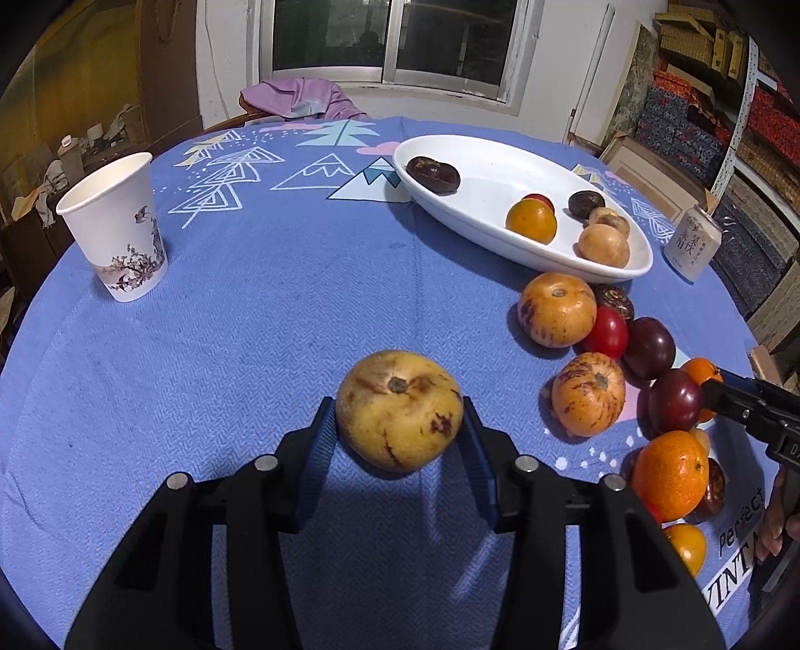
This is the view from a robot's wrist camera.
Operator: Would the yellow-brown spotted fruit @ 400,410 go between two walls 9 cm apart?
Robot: Yep
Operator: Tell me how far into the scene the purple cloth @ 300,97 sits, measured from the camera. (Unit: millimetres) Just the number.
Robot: 740
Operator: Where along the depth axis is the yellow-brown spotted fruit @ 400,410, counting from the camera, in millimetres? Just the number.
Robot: 92
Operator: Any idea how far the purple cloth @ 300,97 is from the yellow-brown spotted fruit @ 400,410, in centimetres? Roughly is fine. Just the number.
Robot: 104
